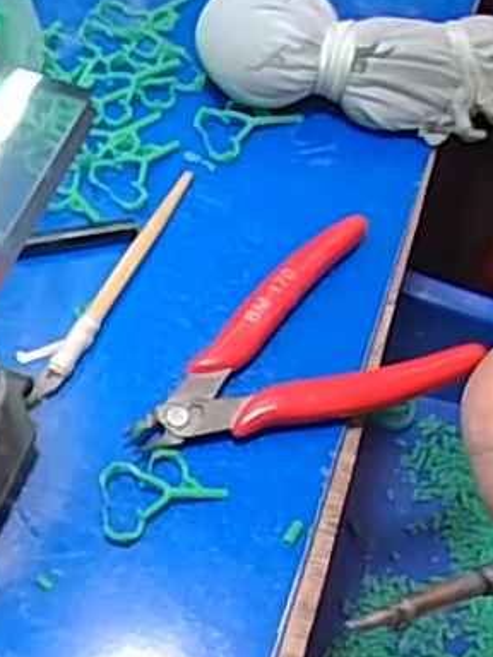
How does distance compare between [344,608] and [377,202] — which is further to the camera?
[344,608]

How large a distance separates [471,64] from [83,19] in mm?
166

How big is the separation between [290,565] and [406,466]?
18.8cm

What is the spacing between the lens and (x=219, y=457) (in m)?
0.32

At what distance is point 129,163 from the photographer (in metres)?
0.39

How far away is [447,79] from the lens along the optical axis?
394mm

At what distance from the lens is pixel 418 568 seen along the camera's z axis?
45.7cm

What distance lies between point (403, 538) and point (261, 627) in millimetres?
185

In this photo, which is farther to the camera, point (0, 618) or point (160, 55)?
point (160, 55)

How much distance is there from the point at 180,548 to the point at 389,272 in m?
0.14

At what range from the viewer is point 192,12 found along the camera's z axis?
451 millimetres

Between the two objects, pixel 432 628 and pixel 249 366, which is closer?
pixel 249 366

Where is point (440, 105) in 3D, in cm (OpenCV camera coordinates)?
(7.7, -8.7, 40.1)

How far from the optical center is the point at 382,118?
1.327 feet

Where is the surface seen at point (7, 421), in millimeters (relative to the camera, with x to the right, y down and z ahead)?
(-77, 30, 308)

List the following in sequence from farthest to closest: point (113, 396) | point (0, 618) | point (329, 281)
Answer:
1. point (329, 281)
2. point (113, 396)
3. point (0, 618)

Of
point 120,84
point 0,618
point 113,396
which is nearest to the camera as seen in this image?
point 0,618

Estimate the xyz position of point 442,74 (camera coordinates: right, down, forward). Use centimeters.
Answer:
(7.5, -9.7, 39.3)

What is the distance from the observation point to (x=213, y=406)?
12.78 inches

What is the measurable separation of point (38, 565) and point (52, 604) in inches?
0.54

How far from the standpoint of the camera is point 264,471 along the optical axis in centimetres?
32.1

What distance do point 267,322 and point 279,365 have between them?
0.051 feet

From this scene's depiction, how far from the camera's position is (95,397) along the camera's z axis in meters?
0.33
